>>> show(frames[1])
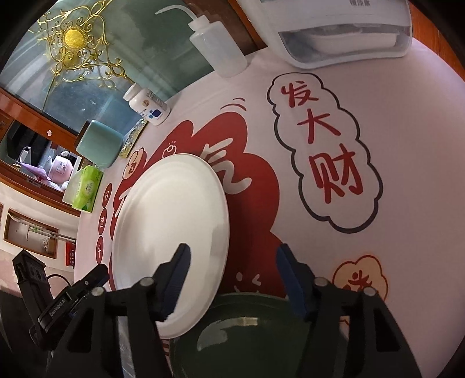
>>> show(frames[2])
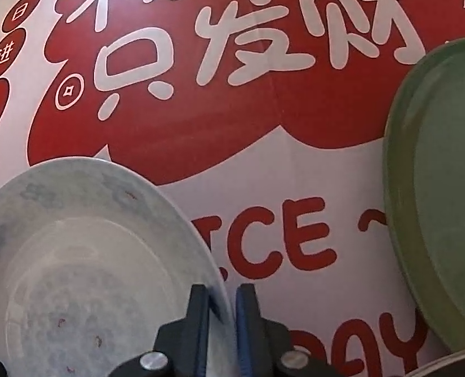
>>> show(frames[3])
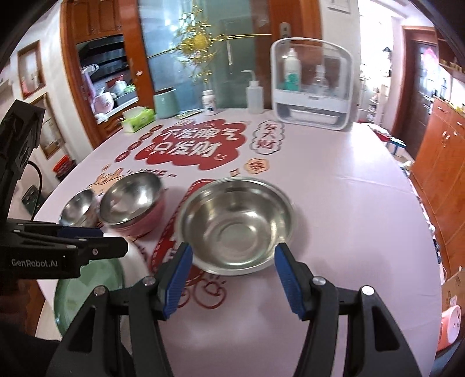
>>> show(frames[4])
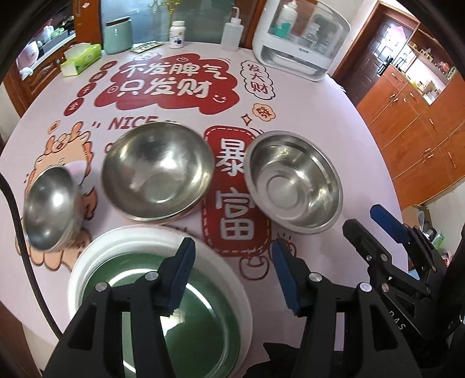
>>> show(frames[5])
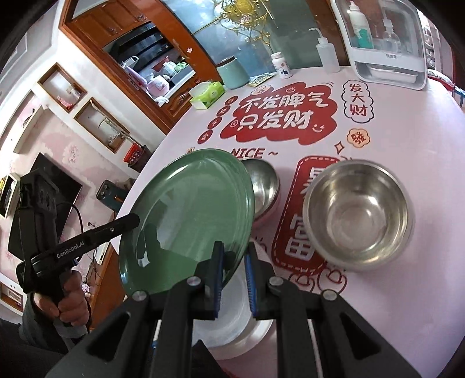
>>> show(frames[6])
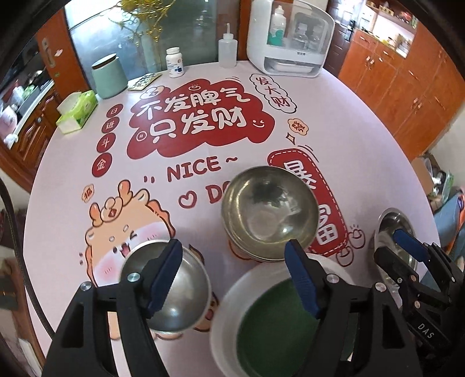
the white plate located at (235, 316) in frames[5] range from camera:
22.3 cm.
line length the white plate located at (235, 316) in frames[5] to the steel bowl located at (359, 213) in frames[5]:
23.8 cm.
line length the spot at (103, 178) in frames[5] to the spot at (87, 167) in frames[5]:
22.1 cm.
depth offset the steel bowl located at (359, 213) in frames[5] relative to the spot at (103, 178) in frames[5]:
-125.9 cm.
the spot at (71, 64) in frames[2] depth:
21.8 cm.
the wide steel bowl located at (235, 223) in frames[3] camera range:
26.9 cm.
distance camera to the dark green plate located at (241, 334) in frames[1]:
11.2 cm.
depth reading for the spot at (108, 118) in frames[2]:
19.1 cm.
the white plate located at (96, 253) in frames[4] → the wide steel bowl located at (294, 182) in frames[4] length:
29.6 cm.
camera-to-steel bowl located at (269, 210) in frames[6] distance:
23.8 cm.
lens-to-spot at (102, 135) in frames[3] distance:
116.6 cm.
